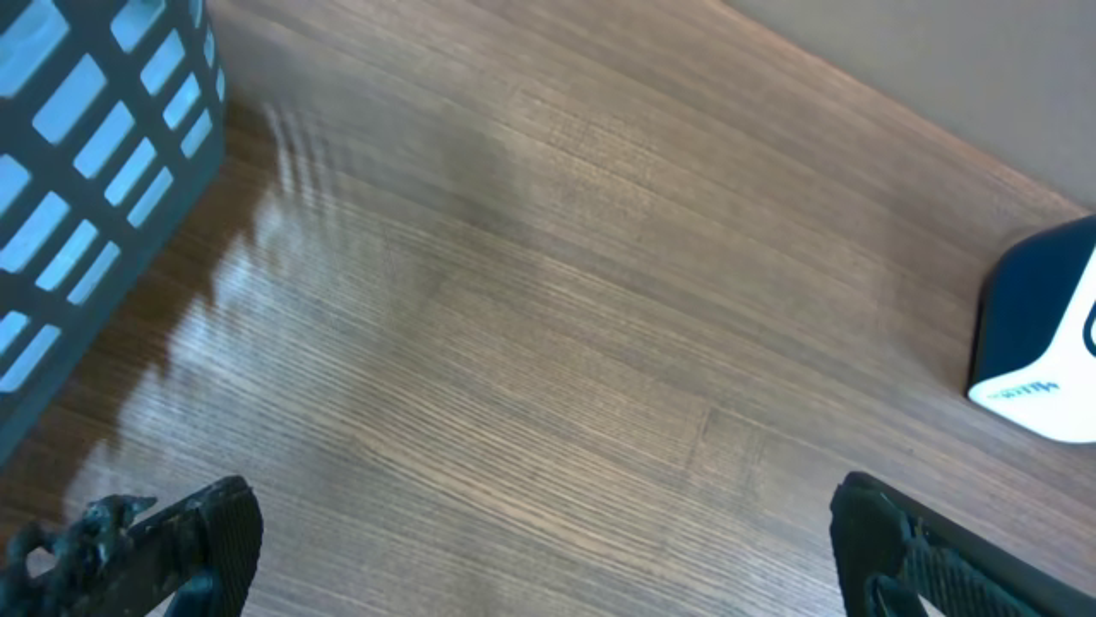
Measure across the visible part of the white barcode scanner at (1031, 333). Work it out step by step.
Actual size ≈ 12.1 cm
Edges: (1031, 237), (1031, 429)
Size in pixels = 429 - 237 = 192 px
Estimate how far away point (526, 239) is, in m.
0.31
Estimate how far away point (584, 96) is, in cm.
35.2
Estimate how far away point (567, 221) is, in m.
0.32
